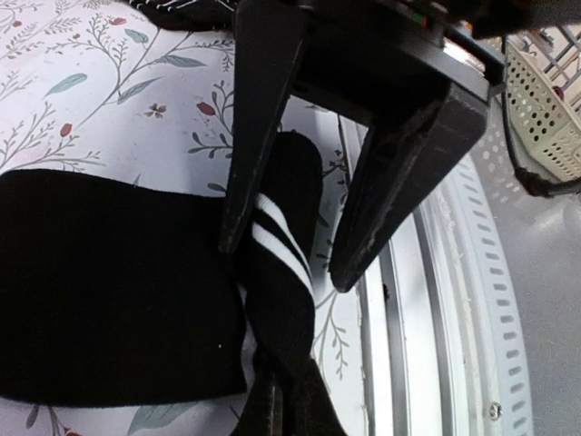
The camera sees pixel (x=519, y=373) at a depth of 5.3 inches.
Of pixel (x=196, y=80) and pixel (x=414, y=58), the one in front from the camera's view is pixel (x=414, y=58).
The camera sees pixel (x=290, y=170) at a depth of 4.3 inches.
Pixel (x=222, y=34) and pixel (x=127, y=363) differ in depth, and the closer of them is pixel (x=127, y=363).
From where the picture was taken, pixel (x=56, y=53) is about 5.1 inches away.
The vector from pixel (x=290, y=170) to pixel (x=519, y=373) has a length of 7.2 inches.
